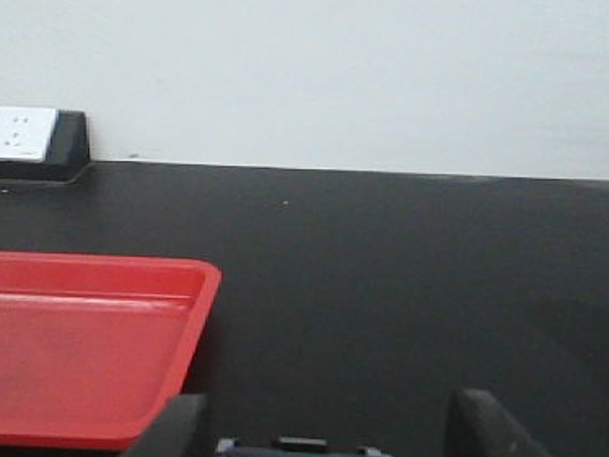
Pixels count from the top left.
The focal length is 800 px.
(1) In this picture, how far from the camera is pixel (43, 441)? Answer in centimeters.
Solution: Pixel (43, 441) sits about 53.5 cm away.
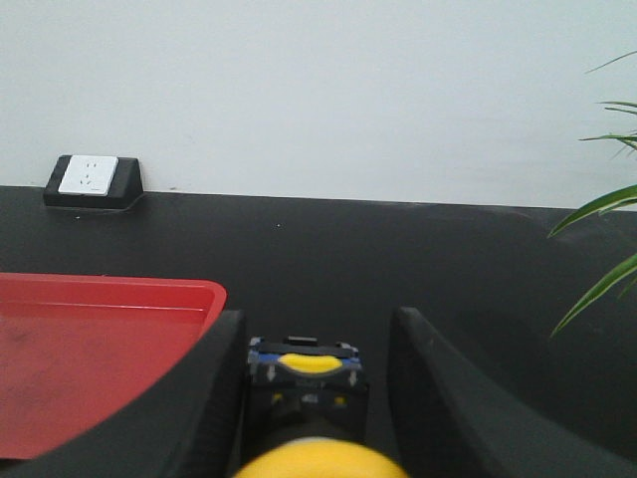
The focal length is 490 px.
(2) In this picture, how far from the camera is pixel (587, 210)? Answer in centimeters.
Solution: Pixel (587, 210) sits about 59.2 cm away.
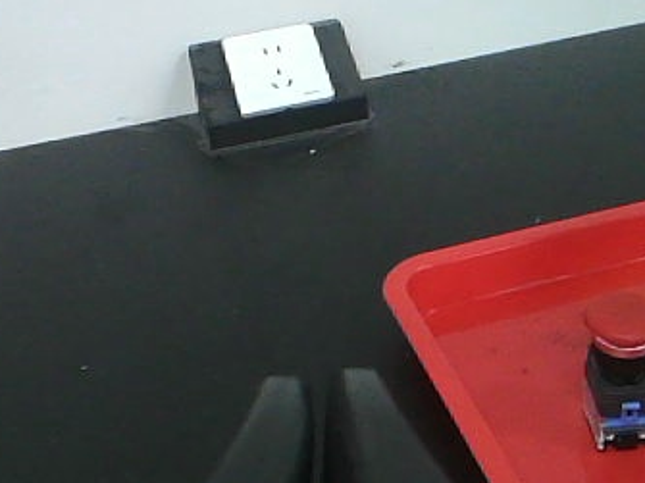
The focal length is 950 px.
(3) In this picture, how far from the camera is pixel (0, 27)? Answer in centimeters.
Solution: Pixel (0, 27) sits about 82.7 cm away.
